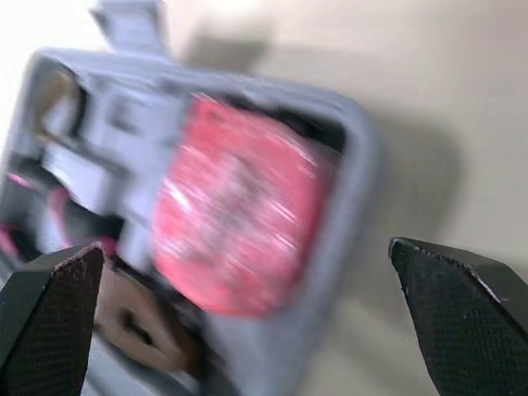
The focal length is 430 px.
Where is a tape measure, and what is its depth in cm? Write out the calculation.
Position in the image: (237, 221)
Endpoints: (201, 307), (273, 119)
Span in the image = sqrt((273 - 201)**2 + (307 - 119)**2) = 201 px
Physical span ~ 5.6 cm
Depth = focal length * physical span / span in the image = 430 * 5.6 / 201 = 12.0 cm
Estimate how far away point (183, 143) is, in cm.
13.9
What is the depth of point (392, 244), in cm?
10.3
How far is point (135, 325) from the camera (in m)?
0.15
